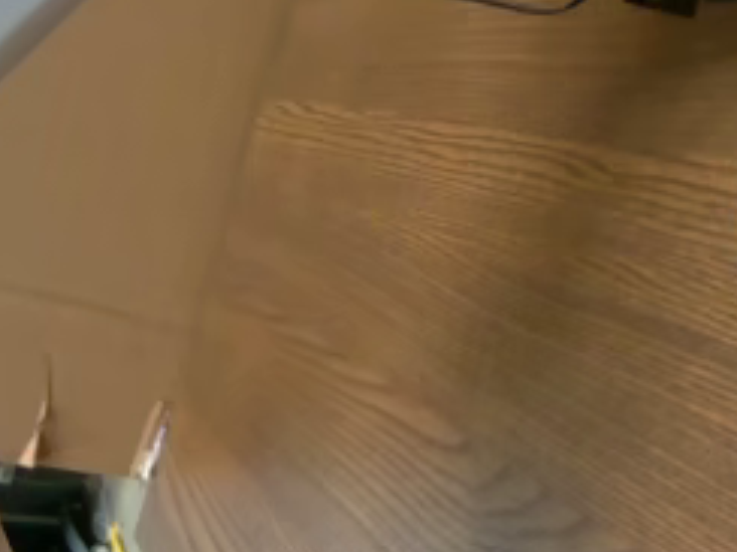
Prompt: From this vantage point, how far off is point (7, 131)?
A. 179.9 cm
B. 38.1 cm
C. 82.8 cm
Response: C

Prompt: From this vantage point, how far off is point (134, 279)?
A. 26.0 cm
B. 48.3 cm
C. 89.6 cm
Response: C

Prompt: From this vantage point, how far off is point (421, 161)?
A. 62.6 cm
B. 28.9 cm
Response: A

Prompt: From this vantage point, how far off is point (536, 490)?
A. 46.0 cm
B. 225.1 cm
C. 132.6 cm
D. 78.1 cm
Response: A

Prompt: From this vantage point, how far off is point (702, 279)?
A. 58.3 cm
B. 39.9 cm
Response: B

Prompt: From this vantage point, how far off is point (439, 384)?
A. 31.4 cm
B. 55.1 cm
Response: B

